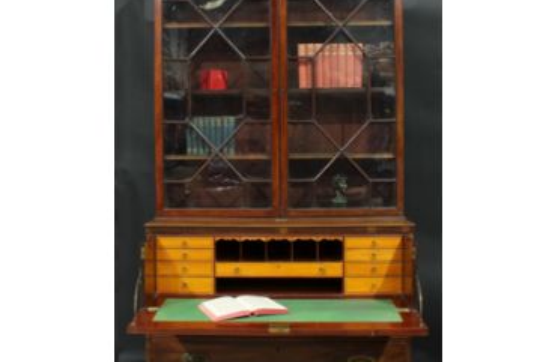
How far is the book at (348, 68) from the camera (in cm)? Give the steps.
Opposite edges: (348, 44), (348, 87)
Physical size ≈ 20.7 cm
Apparent size = 87 − 44 = 43 px
Focal length ≈ 640 px
Distance from the camera = focal length × physical size / apparent size = 640 × 20.7 / 43 = 308.1 cm
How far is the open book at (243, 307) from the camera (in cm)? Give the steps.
Opposite edges: (200, 311), (278, 302)
Physical size ≈ 33.9 cm
Apparent size = √((278 − 200)² + (311 − 302)²) = 79 px
Distance from the camera = focal length × physical size / apparent size = 640 × 33.9 / 79 = 274.6 cm
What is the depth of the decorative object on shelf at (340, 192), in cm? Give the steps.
Opposite edges: (340, 173), (339, 206)
Physical size ≈ 16.1 cm
Apparent size = √((340 − 339)² + (206 − 173)²) = 33 px
Distance from the camera = focal length × physical size / apparent size = 640 × 16.1 / 33 = 312.2 cm
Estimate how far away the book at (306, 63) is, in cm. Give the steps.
Opposite edges: (305, 43), (305, 88)
Physical size ≈ 21.9 cm
Apparent size = 88 − 43 = 45 px
Distance from the camera = focal length × physical size / apparent size = 640 × 21.9 / 45 = 311.5 cm
